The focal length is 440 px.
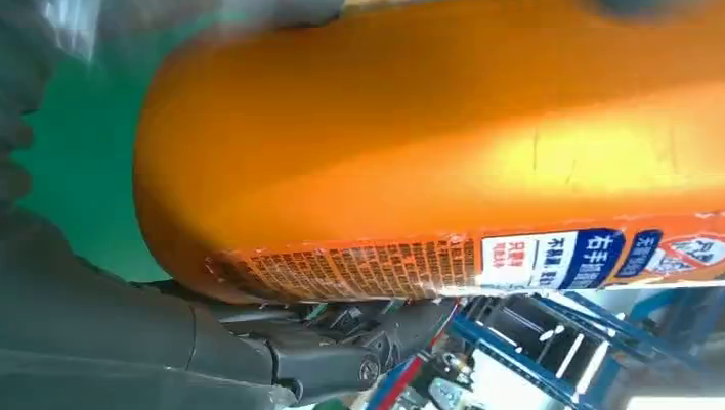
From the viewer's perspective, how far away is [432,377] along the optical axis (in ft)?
12.376

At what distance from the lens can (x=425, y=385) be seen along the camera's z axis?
380.0cm

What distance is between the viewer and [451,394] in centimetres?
371.2

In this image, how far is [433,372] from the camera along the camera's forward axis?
3775 mm
